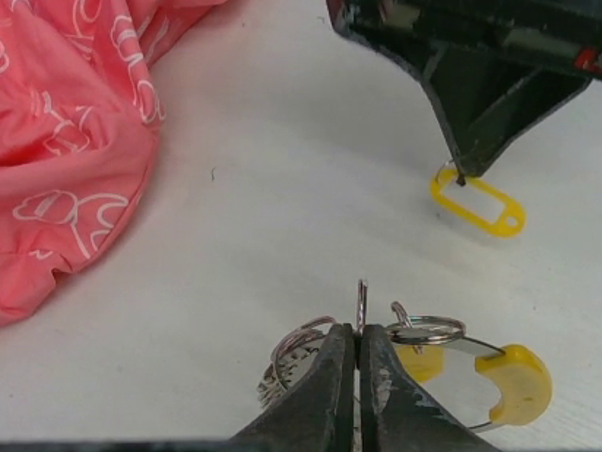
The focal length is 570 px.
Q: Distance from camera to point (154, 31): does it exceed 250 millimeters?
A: yes
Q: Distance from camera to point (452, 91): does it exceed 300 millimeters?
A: no
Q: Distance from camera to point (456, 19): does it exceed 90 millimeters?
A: yes
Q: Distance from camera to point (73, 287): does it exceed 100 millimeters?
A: yes
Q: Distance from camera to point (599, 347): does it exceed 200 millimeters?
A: yes
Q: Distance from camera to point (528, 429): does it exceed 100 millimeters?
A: yes
